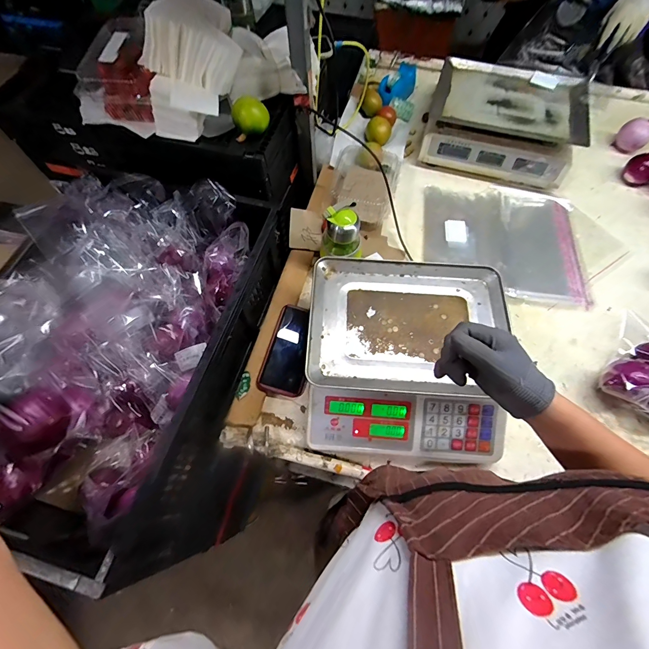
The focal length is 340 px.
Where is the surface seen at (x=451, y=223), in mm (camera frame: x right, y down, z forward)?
(292, -231, 773)

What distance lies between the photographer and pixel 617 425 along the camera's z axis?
1.934 ft

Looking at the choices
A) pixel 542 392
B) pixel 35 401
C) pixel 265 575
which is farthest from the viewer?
pixel 265 575

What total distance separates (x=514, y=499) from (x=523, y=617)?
3.25 inches

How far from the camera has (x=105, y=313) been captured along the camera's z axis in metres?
0.575

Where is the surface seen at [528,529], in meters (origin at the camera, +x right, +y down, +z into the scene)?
(0.125, 0.126, 0.207)

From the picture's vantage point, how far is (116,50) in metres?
0.603

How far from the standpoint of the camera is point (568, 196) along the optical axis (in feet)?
2.624

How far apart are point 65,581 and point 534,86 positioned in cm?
126.9

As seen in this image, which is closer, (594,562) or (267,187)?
(594,562)

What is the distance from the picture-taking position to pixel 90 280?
0.569 m

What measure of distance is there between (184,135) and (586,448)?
0.731 m

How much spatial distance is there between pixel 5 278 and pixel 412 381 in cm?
66.4

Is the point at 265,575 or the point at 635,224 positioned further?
the point at 265,575

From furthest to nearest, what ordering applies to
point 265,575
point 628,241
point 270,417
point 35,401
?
point 265,575 > point 628,241 > point 270,417 > point 35,401

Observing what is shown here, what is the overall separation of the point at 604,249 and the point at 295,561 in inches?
50.40

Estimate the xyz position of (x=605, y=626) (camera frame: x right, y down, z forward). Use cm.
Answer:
(13.1, 14.0, 15.7)

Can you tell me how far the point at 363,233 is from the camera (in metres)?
0.775

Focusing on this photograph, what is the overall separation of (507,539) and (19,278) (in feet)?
2.404

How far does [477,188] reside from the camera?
2.735ft

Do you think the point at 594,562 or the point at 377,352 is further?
the point at 377,352

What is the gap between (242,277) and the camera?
1.788ft

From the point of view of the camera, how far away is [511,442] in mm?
580
